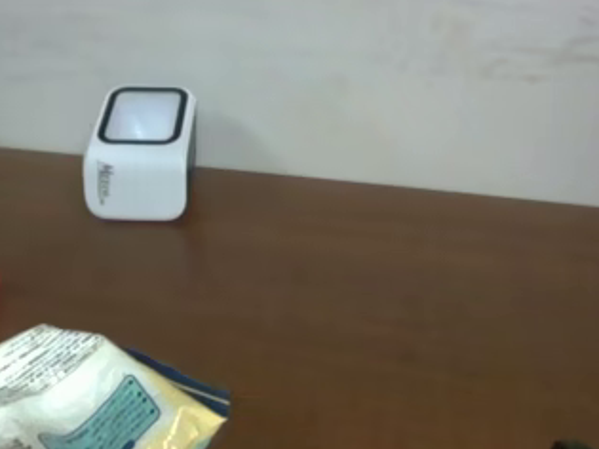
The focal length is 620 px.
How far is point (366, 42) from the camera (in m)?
0.566
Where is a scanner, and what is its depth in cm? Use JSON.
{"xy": [141, 151], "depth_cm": 53.1}
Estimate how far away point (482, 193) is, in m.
0.603
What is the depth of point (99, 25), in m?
0.624
